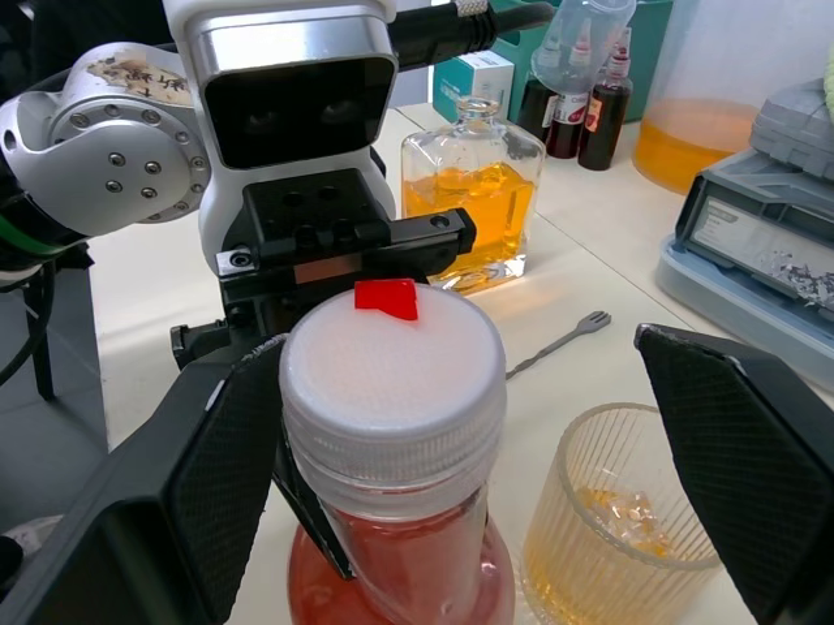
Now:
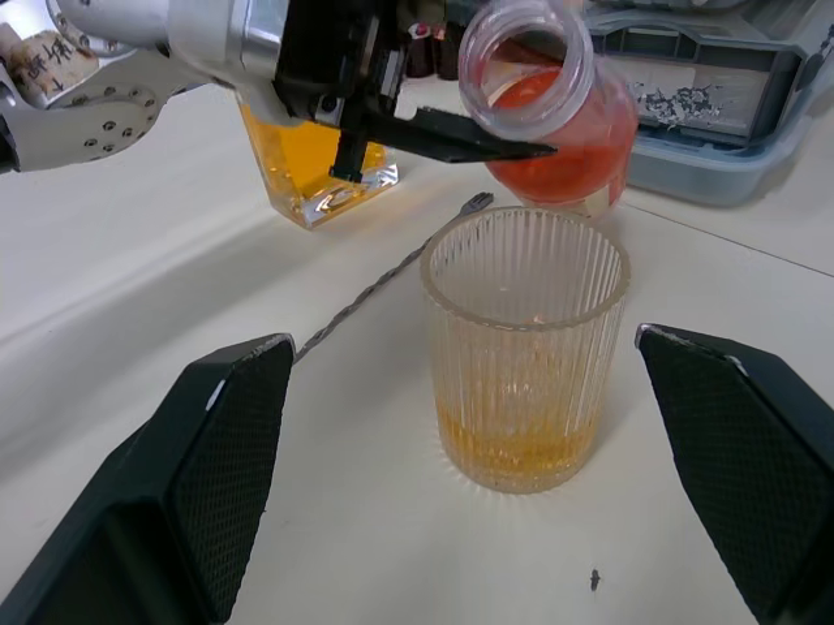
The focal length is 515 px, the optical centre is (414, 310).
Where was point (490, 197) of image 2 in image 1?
[608, 318]
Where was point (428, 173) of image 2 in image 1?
[553, 273]
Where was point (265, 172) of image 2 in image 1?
hidden
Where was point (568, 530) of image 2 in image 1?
out of view
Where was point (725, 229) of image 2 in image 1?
out of view
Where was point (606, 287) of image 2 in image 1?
hidden
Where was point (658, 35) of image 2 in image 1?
[822, 218]
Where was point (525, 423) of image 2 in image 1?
[608, 604]
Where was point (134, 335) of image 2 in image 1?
hidden
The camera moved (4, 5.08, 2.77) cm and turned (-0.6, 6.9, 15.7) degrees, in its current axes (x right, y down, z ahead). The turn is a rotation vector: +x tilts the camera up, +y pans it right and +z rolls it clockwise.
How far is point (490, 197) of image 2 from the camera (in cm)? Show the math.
Match in image 1: (608, 318)
Lens distortion: small
Without the rotation = (608, 318) rotated by (0.6, -6.9, -15.7) degrees = (535, 270)
Shift in y = 270 - 197 = 73 px
Pixels from centre = 270 - 310 = -40 px
Depth = (focal length * move down - pixels from centre * move ahead) / shift = (515 * 5.08 - (-40) * 2.77) / 73 = (2616.2 - (-110.8)) / 73 = 2727 / 73 = 37.4 cm
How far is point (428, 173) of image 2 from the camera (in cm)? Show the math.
Match in image 1: (553, 273)
Lens distortion: small
Without the rotation = (553, 273) rotated by (0.6, -6.9, -15.7) degrees = (474, 241)
Shift in y = 241 - 173 = 68 px
Pixels from centre = 241 - 310 = -69 px
Depth = (focal length * move down - pixels from centre * move ahead) / shift = (515 * 5.08 - (-69) * 2.77) / 68 = (2616.2 - (-191.13)) / 68 = 2807.33 / 68 = 41.3 cm
